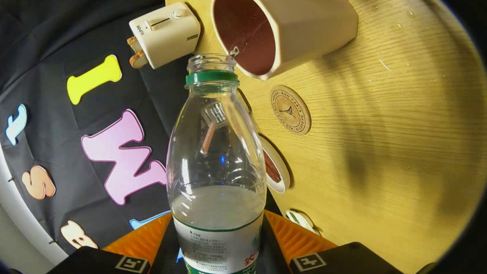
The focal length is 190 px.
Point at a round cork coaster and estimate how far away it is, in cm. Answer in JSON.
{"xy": [288, 103], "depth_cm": 30.9}
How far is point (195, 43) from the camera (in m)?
0.47
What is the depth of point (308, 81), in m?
0.24
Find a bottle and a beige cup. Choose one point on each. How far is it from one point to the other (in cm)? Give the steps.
Bottle: pixel (215, 169), depth: about 9.9 cm
Beige cup: pixel (285, 19), depth: about 8.6 cm
Gap across the image: about 10.5 cm
Depth gap = 9.9 - 8.6 = 1.3 cm
Straight-line distance = sqrt(gap across the image^2 + depth gap^2) = sqrt(10.5^2 + 1.3^2) = 10.6 cm
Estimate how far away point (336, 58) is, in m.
0.17
